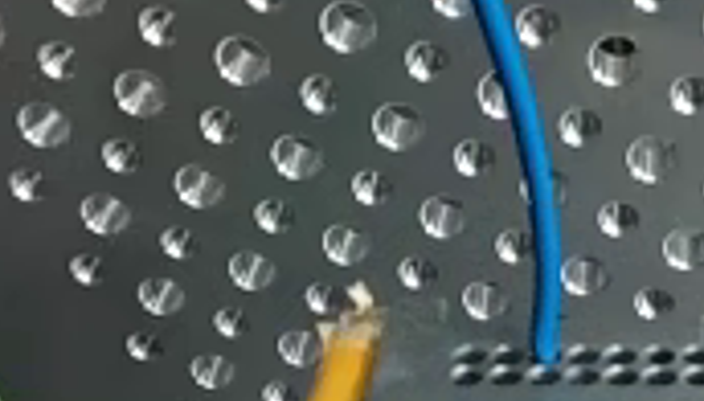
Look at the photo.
In this picture, how far from the camera is the point at (149,247)? In mm, please. 242 mm
Is the point at (264,386) or the point at (423,194) the nearer one? the point at (423,194)
What's the depth to the point at (88,186)? In mm, please. 237 mm
Depth-wise, which is further back, the point at (394,345) or the point at (34,374)? the point at (34,374)
What's the distance between the point at (34,374) and the point at (88,186)? In mm, please. 52 mm
How far into the scene is the point at (108,394), counting from the camera? In mm, please. 266 mm
